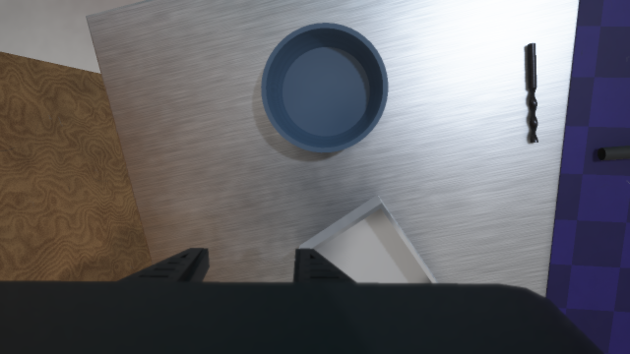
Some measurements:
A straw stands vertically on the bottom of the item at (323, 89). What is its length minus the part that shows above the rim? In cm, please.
2 cm.
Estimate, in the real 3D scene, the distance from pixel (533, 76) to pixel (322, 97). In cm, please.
11 cm.
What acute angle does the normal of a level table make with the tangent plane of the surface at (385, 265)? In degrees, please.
90°.
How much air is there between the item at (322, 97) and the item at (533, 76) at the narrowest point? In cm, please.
8 cm.
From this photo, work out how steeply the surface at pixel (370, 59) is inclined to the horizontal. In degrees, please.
74°.
